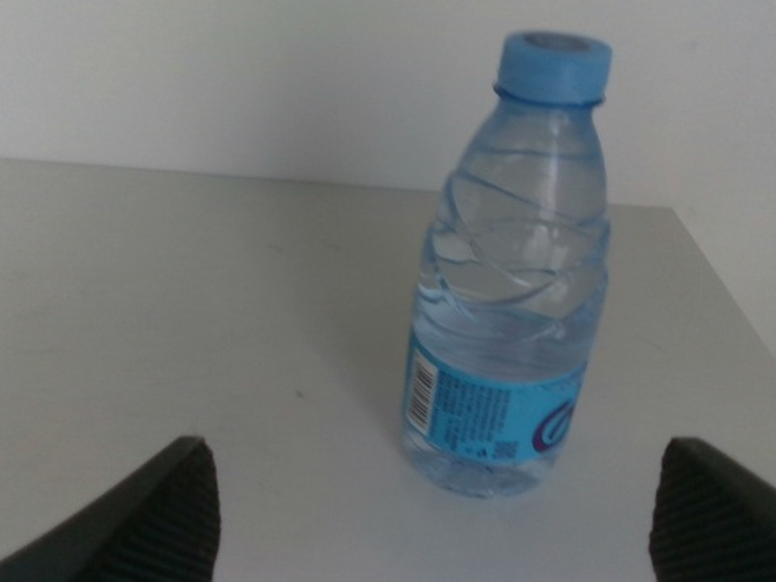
**If a printer prints this photo starting from its top edge, which of the bottle at (510, 291) or the blue cap at (553, 71) gets printed first?**
The blue cap

**Treating the picture as a map oriented with south at the top, which is further south: the bottle at (510, 291) or the blue cap at (553, 71)?**
The blue cap

